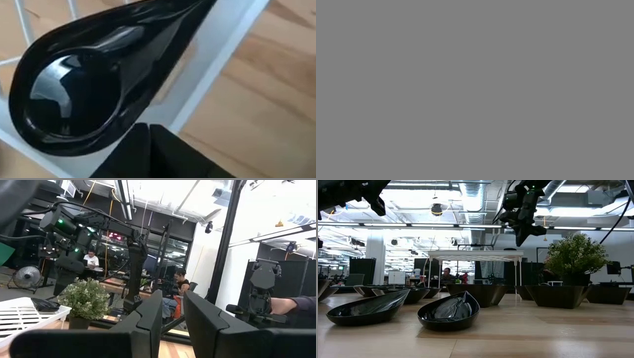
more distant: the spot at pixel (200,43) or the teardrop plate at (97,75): the spot at pixel (200,43)
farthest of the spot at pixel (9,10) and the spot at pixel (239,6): the spot at pixel (9,10)
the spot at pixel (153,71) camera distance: 12.2cm
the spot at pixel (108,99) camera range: 11.9cm
